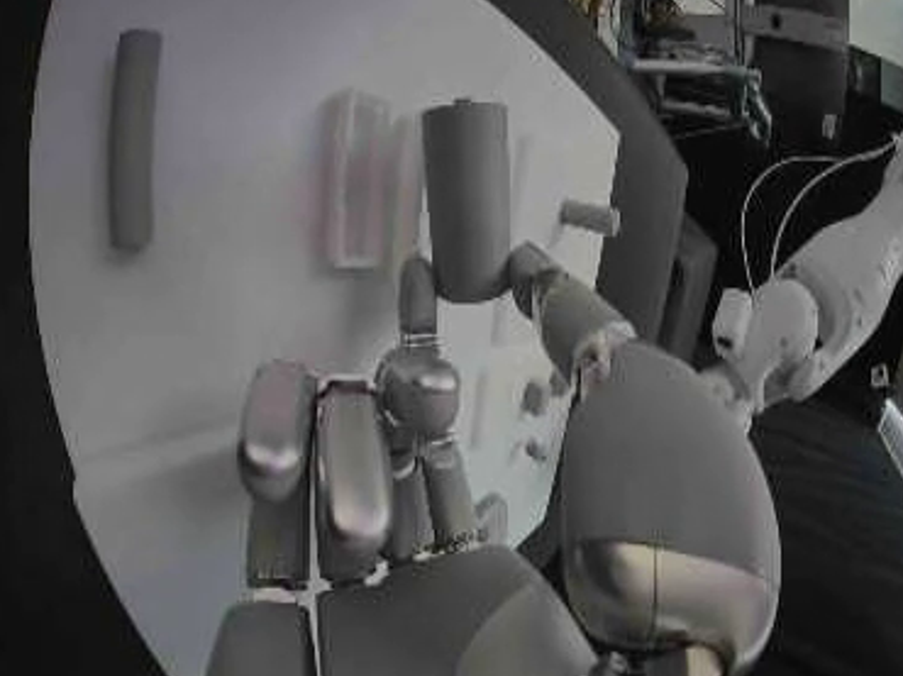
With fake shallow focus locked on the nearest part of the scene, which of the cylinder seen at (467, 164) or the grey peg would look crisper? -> the cylinder
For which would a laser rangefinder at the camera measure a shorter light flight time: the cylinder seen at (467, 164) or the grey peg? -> the cylinder
